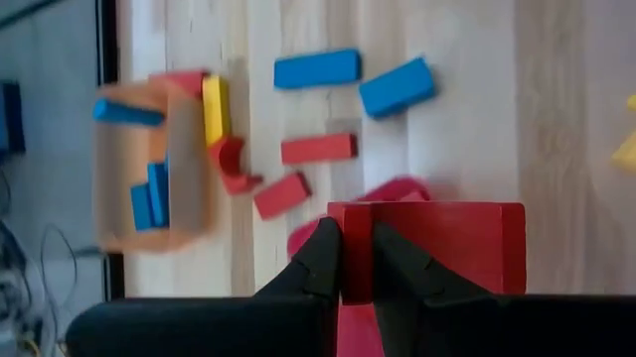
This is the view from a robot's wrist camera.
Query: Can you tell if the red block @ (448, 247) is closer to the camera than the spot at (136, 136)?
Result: Yes.
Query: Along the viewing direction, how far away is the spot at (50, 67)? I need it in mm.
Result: 2003mm.
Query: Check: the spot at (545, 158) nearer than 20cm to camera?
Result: No.
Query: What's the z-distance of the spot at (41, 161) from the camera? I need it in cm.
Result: 208.5cm.
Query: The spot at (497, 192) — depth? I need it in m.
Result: 0.266m.
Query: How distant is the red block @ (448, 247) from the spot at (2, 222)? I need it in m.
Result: 3.212m.
